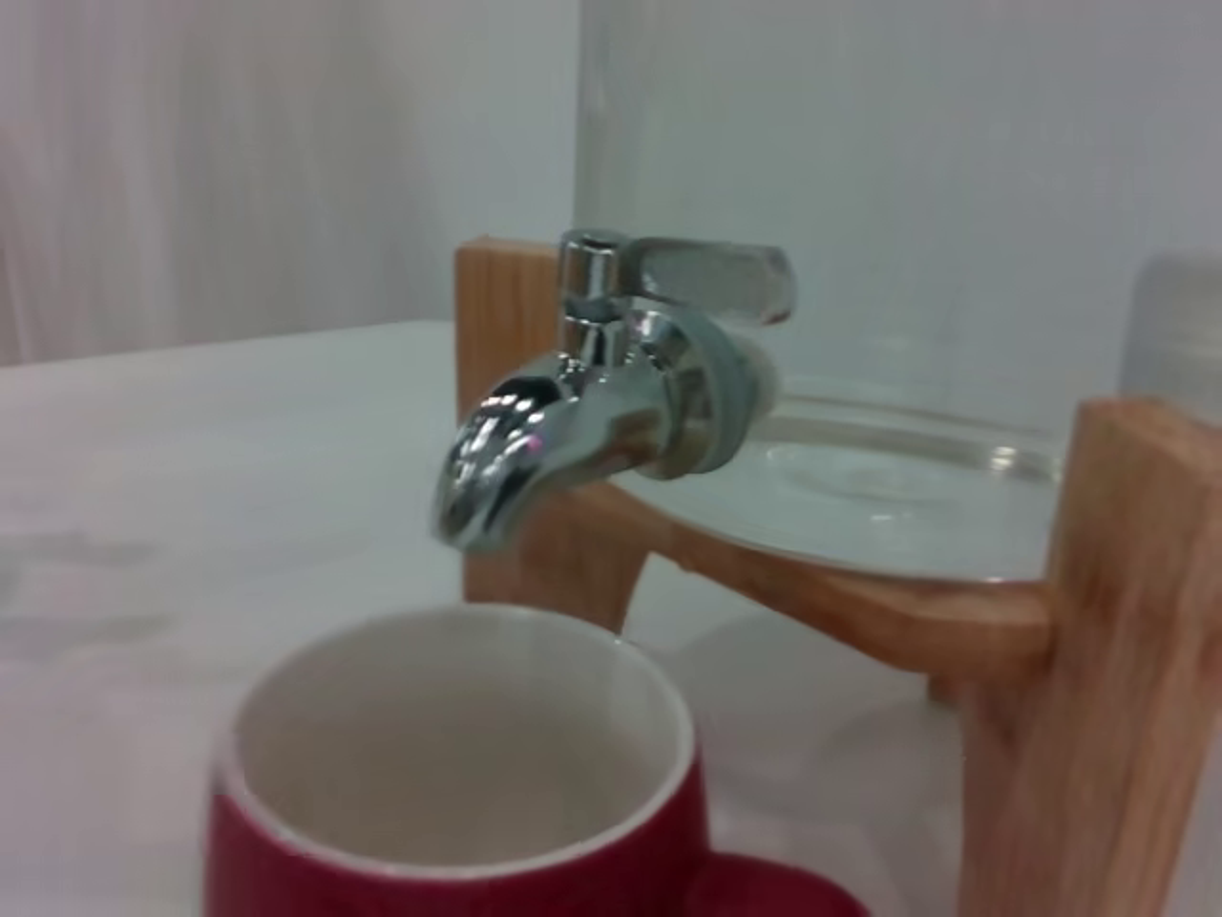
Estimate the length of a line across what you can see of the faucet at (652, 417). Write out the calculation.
Physical span ≈ 4.1 cm
Edges: (541, 357), (729, 459)
Apparent span = √((729 - 541)² + (459 - 357)²) = 214 px
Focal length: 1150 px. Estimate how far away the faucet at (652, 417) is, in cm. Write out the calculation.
Depth = focal length × physical span / apparent span = 1150 × 4.1 / 214 = 22.0 cm
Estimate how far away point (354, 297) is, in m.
0.86
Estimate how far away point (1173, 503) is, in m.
0.18
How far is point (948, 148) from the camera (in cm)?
19.4
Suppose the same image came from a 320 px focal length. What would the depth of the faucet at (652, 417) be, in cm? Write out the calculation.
Depth = focal length × physical span / apparent span = 320 × 4.1 / 214 = 6.1 cm
